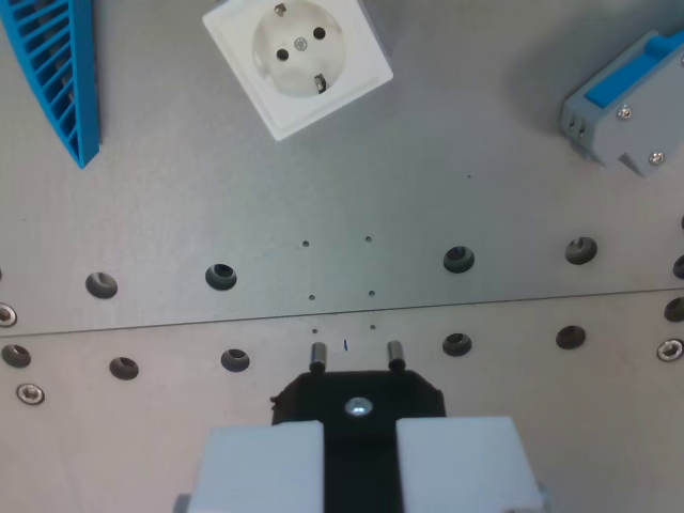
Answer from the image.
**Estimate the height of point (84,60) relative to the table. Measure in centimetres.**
1.6

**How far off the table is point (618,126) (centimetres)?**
4.4

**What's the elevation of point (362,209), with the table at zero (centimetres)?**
0.0

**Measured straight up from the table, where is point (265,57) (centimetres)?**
4.1

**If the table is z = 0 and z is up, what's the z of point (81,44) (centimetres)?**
1.8

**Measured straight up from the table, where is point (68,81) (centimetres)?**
1.5

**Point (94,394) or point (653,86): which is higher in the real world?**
point (653,86)

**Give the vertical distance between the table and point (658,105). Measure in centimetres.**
4.3

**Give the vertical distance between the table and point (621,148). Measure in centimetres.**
4.3

